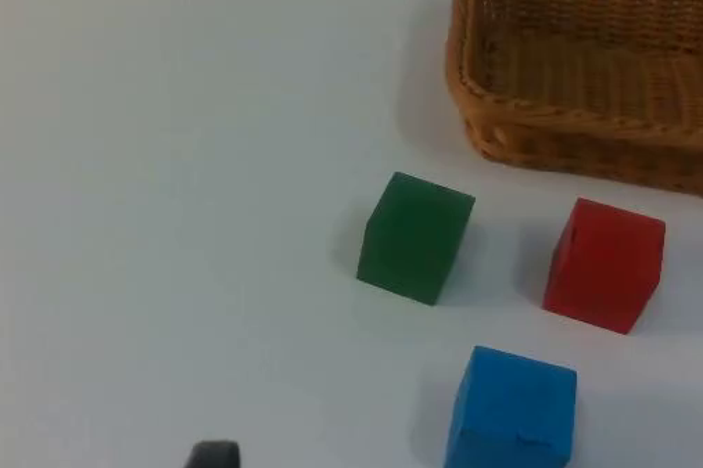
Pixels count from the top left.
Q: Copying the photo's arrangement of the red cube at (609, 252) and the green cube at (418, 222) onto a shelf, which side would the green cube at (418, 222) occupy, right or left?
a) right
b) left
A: b
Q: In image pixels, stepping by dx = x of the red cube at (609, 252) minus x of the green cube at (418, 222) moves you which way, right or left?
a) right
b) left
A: a
